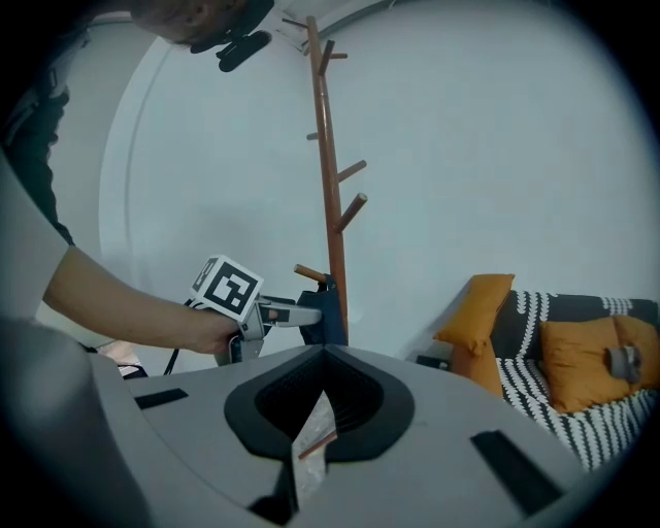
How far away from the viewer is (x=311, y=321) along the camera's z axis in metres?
0.274

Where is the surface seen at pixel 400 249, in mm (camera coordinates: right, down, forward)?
(282, -64, 608)

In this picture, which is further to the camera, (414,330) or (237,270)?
(414,330)

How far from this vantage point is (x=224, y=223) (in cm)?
44.6

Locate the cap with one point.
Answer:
(322, 316)

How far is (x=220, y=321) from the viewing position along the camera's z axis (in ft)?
0.567

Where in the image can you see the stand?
[331,205]

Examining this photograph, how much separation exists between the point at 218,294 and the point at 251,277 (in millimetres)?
47

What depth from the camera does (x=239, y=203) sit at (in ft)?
1.550

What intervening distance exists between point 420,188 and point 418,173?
0.199 feet

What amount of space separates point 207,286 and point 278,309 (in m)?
0.113

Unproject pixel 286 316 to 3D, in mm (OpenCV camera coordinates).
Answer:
(-77, 87, 249)

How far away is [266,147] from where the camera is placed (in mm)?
504

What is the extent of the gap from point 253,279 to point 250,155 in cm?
54.3

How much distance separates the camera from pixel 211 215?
417 mm

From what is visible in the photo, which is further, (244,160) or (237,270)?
(244,160)

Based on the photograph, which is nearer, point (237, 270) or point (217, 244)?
point (237, 270)

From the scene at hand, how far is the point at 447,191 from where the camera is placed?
0.481m

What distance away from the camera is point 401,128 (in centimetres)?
50.6
